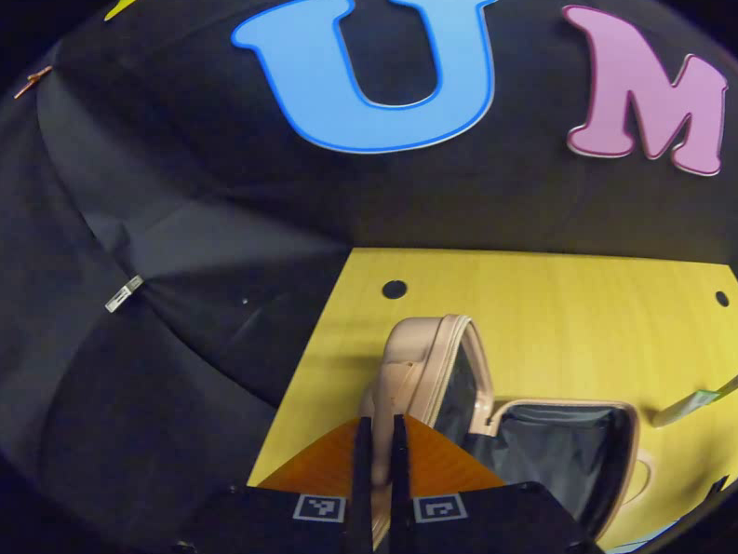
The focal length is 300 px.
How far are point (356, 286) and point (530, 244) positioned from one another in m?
0.39

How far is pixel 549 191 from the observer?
0.41 metres

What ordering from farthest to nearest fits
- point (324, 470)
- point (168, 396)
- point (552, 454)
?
point (168, 396)
point (552, 454)
point (324, 470)

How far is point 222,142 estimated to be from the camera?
0.43 m

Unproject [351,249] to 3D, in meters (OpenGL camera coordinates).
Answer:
(-0.044, 0.076, -0.734)

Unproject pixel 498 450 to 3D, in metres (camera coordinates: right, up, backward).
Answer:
(0.177, -0.274, -0.320)

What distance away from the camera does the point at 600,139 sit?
28.2 centimetres

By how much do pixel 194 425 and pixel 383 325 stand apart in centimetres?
58.7

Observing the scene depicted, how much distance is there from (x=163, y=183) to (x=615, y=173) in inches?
33.70

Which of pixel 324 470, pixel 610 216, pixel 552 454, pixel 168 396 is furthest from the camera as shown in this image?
pixel 168 396

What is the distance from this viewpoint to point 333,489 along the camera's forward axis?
0.07 metres

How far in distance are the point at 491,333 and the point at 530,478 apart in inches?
11.67

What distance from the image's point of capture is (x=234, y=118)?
0.38 metres

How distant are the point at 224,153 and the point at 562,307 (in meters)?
0.72

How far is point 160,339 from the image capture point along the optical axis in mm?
564

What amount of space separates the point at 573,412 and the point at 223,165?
2.451 ft

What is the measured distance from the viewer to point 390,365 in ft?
0.65

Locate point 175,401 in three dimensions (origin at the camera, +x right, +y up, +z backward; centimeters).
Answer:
(-48.4, -34.5, -56.2)

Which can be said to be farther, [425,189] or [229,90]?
[425,189]

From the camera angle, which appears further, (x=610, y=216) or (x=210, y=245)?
(x=210, y=245)

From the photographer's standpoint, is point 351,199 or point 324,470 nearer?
point 324,470

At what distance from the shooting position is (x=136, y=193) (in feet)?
1.56

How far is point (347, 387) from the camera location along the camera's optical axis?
481mm
